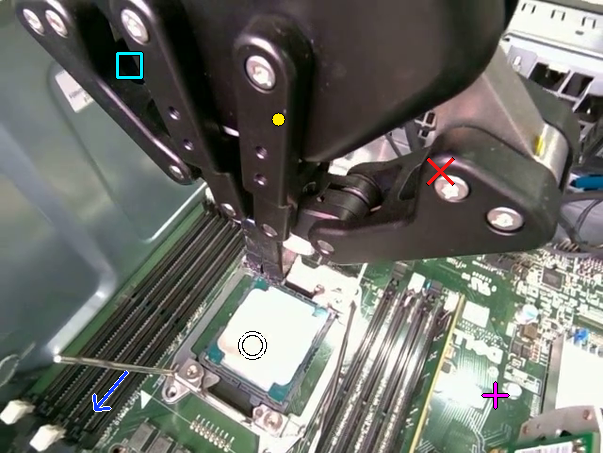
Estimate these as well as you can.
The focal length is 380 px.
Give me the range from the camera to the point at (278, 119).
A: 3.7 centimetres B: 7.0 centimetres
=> B
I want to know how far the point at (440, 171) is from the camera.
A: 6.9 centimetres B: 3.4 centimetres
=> A
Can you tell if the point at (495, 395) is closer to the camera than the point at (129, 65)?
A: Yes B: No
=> B
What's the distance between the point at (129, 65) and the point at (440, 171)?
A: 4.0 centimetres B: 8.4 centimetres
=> B
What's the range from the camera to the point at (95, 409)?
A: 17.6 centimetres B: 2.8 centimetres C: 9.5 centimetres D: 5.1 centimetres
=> A
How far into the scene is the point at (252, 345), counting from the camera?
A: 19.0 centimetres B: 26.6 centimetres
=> A
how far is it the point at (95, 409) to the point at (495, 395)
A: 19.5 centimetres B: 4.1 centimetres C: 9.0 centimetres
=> A
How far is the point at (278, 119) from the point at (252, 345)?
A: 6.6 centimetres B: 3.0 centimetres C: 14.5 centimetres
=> C
